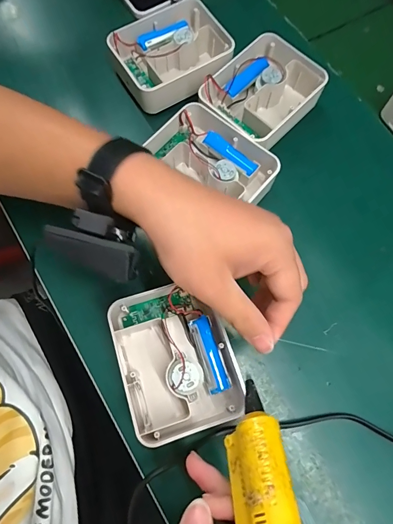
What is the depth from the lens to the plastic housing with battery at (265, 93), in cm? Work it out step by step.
Opposite edges: (229, 61), (304, 117)
Physical size across the line of sight ≈ 10.9 cm
Apparent size = √((304 - 229)² + (117 - 61)²) = 94 px
Focal length ≈ 350 px
Depth = focal length × physical size / apparent size = 350 × 10.9 / 94 = 40.6 cm
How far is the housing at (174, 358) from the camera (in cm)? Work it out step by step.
Opposite edges: (153, 289), (196, 432)
Physical size across the line of sight ≈ 13.9 cm
Apparent size = √((196 - 153)² + (432 - 289)²) = 149 px
Depth = focal length × physical size / apparent size = 350 × 13.9 / 149 = 32.7 cm
